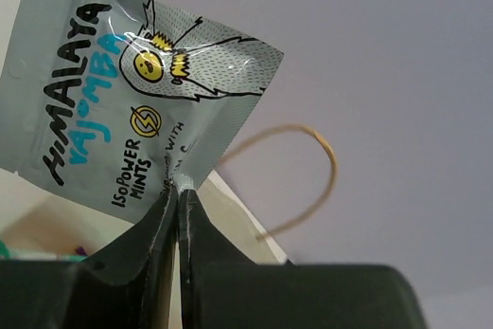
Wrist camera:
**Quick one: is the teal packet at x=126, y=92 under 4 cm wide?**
Nope

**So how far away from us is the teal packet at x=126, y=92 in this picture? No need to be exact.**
14 cm

